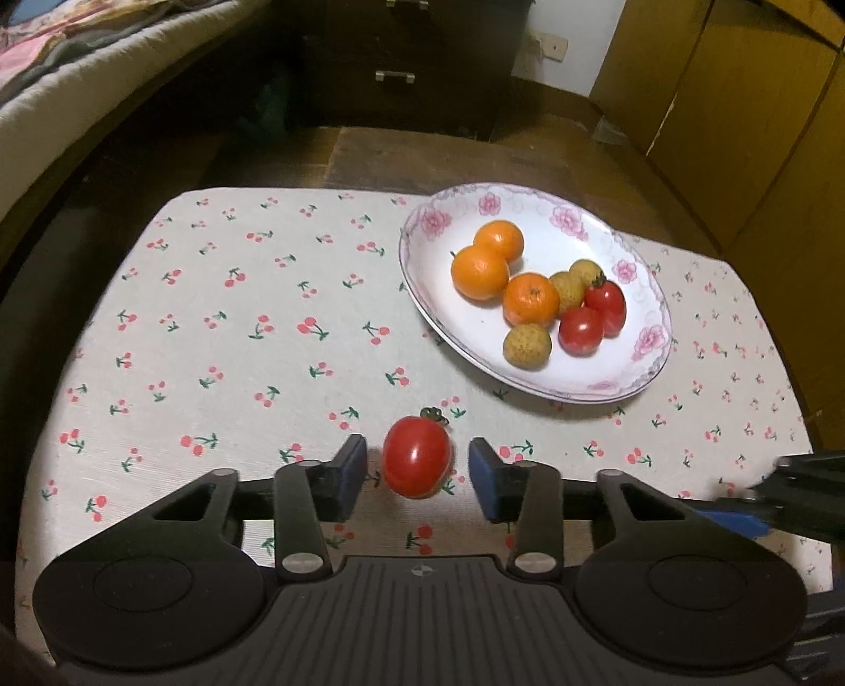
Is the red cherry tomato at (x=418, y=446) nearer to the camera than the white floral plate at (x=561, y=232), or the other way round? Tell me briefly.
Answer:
The red cherry tomato.
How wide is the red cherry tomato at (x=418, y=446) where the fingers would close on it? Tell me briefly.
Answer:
2.6 cm
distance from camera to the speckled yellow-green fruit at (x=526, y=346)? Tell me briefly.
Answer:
Roughly 20.3 cm.
